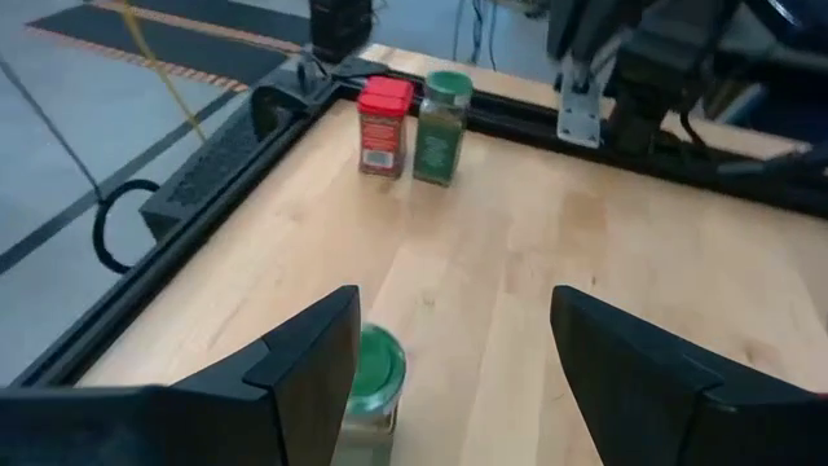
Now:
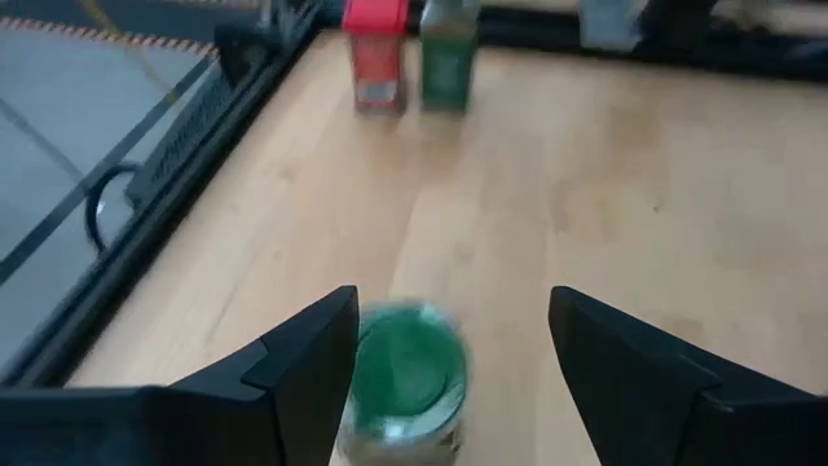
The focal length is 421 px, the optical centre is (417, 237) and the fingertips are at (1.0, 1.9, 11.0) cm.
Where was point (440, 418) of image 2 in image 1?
[379, 402]
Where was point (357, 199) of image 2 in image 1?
[350, 245]
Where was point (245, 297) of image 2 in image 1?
[245, 315]
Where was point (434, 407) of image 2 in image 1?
[378, 391]
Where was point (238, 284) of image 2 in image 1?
[241, 304]
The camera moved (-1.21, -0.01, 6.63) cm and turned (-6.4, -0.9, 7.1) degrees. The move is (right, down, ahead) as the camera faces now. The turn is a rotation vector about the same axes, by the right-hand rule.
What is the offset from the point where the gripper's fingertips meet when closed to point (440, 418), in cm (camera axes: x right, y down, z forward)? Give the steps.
Match in image 1: (379, 402)
Lens distortion: small
With the camera's turn undone = (379, 402) rotated by (6.4, 0.9, -7.1) degrees = (404, 353)
Shift in y = 353 - 418 = -65 px
Pixels from centre = 353 - 237 = 116 px
Depth = (focal length * move down - pixels from centre * move ahead) / shift = (421 * (-0.01) - 116 * 6.63) / (-65) = (-4.21 - 769.08) / (-65) = -773.29 / (-65) = 11.9 cm
Right of the camera = (x - centre x) * depth / focal length = (440 - 417) * 11.9 / 421 = 0.7 cm
Down from the camera = (y - centre y) * depth / focal length = (418 - 237) * 11.9 / 421 = 5.1 cm
From the fingertips = (right, down, depth) - fingertips = (0.7, 5.1, 11.9) - (1.0, 1.9, 11.0) = (-0.3, 3.2, 0.9) cm
Between the fingers? no
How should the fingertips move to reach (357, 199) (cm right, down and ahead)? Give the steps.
Match in image 1: (350, 245)
Lens distortion: small
With the camera's turn undone = (350, 245) rotated by (6.4, 0.9, -7.1) degrees = (355, 206)
Shift in y = 206 - 199 = 7 px, too small to triangulate
Depth by eye ~ 30.7 cm
Right of the camera = (x - centre x) * depth / focal length = (357 - 417) * 30.7 / 421 = -4.4 cm
Down from the camera = (y - centre y) * depth / focal length = (199 - 237) * 30.7 / 421 = -2.8 cm
From the fingertips = (right, down, depth) - fingertips = (-4.4, -2.8, 30.7) - (1.0, 1.9, 11.0) = (-5.4, -4.7, 19.7) cm
Between the fingers? no
